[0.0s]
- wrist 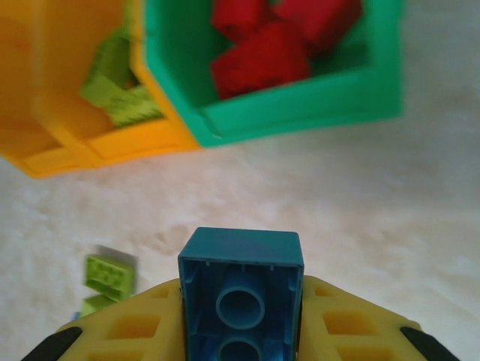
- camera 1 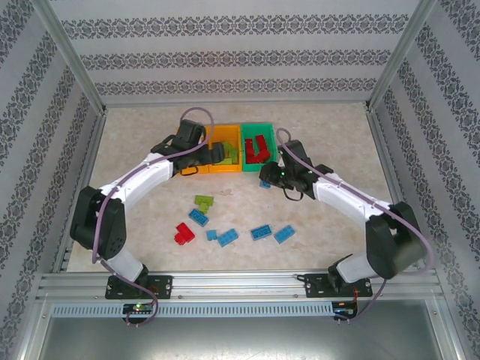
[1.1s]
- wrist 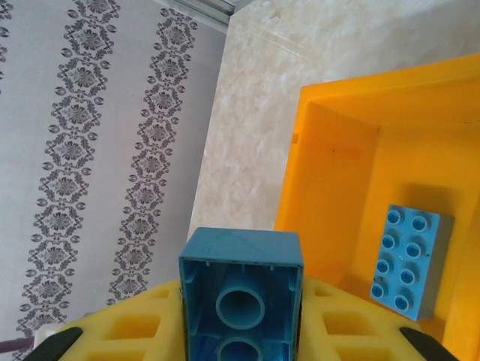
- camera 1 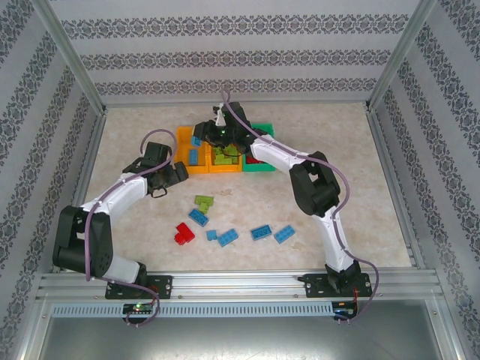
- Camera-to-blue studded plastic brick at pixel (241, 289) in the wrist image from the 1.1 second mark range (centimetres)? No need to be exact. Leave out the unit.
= 8
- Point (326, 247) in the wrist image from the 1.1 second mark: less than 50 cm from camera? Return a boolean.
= True
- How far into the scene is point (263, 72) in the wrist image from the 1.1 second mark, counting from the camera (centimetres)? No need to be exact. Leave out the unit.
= 39
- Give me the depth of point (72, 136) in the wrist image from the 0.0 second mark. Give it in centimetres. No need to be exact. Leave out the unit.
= 24
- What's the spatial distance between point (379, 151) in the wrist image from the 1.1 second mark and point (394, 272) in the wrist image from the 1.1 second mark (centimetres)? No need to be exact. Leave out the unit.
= 9
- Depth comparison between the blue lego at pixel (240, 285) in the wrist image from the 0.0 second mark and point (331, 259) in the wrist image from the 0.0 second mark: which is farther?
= point (331, 259) in the wrist image from the 0.0 second mark
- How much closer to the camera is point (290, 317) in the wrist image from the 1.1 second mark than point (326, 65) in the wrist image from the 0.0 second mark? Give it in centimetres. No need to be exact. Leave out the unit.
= 11
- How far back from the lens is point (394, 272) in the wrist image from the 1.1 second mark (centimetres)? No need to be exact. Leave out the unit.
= 18
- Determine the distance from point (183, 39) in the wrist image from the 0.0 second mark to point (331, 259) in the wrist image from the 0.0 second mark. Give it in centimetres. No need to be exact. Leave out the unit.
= 16
